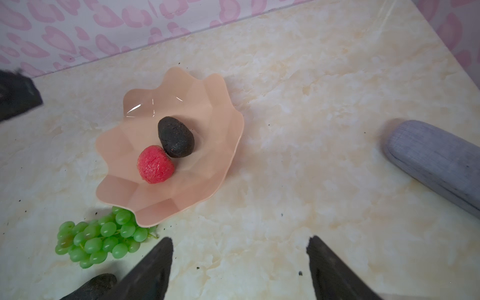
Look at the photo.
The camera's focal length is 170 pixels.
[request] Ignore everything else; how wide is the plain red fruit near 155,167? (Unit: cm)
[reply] 5.0 cm
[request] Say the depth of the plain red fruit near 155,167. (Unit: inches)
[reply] 10.4 in
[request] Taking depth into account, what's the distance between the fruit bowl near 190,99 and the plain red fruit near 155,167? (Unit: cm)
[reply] 13.7 cm
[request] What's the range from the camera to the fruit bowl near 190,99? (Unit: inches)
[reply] 12.8 in
